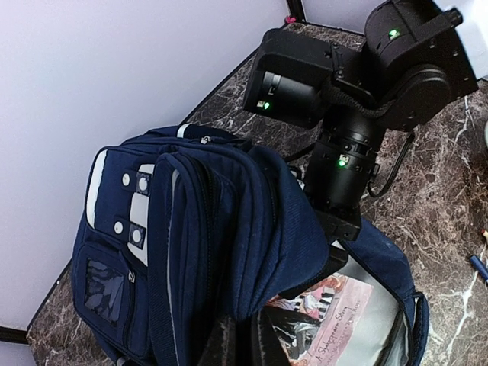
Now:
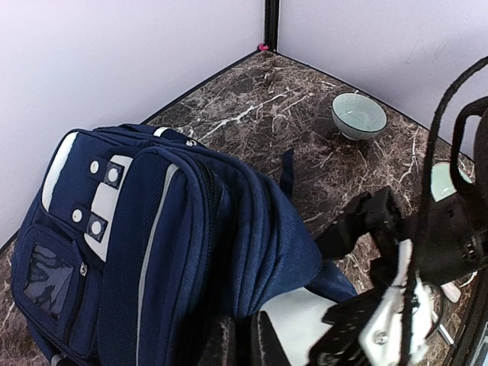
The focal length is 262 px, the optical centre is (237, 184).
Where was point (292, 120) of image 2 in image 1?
hidden
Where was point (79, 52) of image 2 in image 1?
[100, 71]
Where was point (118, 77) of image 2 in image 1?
[146, 84]
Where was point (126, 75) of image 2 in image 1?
[154, 80]
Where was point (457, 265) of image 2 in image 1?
moved
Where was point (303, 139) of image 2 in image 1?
hidden
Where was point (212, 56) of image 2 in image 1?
[239, 41]
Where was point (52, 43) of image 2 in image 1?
[71, 70]
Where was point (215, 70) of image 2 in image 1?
[246, 54]
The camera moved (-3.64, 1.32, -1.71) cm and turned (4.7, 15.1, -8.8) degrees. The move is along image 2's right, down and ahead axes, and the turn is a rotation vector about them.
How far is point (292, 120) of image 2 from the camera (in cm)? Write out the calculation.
Same point in image 1: hidden, so can't triangulate
Depth by eye: about 51.4 cm
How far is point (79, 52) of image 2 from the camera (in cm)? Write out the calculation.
Same point in image 1: (100, 71)
Lens distortion: too large to triangulate
Depth by eye: about 35.3 cm
